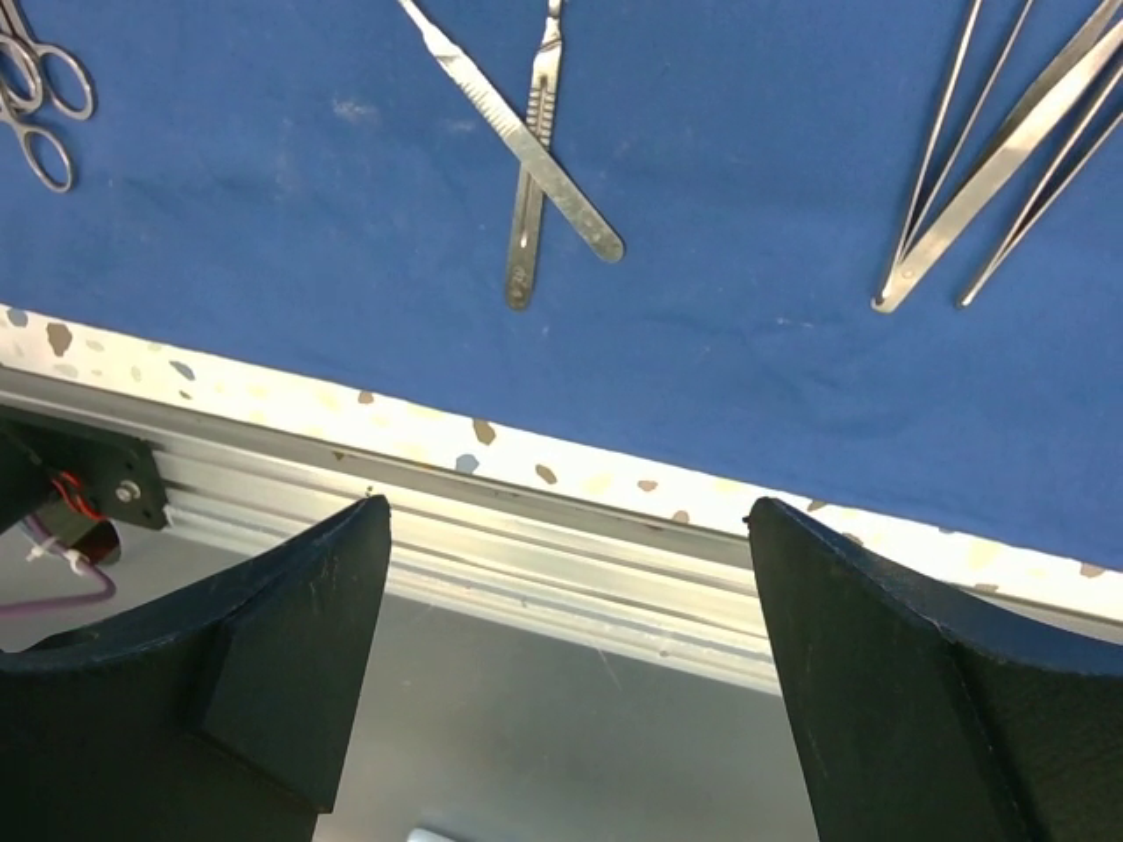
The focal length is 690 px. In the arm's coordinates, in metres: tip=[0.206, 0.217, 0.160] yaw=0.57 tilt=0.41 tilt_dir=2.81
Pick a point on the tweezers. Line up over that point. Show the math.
Tweezers: at (1074, 71)
Spot straight below the gripper: (670, 289)
Gap right in the image ≈ 0.111 m
Gap up in the image ≈ 0.079 m
Image right, in the arm's axes = (cos(yaw), sin(yaw)) = (cos(0.57), sin(0.57)) = (0.842, 0.540)
Image up, in the arm's axes = (-sin(yaw), cos(yaw)) = (-0.540, 0.842)
Move = gap right × image right + gap up × image up = 0.111 × (0.842, 0.540) + 0.079 × (-0.540, 0.842) = (0.051, 0.126) m
New position = tip + move = (0.206, 0.217) + (0.051, 0.126) = (0.257, 0.343) m
Length of the move = √(0.051² + 0.126²) = 0.136 m
Lined up already (within 0.02 m)? 0.136 ≥ 0.02, so no
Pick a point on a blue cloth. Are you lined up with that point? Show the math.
Blue cloth: at (290, 202)
Spot straight below the gripper: (670, 289)
Gap right in the image ≈ -0.162 m
Gap up in the image ≈ 0.023 m
Image right, in the arm's axes = (cos(yaw), sin(yaw)) = (cos(0.57), sin(0.57)) = (0.842, 0.540)
Image up, in the arm's axes = (-sin(yaw), cos(yaw)) = (-0.540, 0.842)
Move = gap right × image right + gap up × image up = -0.162 × (0.842, 0.540) + 0.023 × (-0.540, 0.842) = (-0.149, -0.068) m
New position = tip + move = (0.206, 0.217) + (-0.149, -0.068) = (0.057, 0.149) m
Length of the move = √((-0.149)² + (-0.068)²) = 0.164 m
Lined up (within 0.02 m)? 0.164 ≥ 0.02, so no
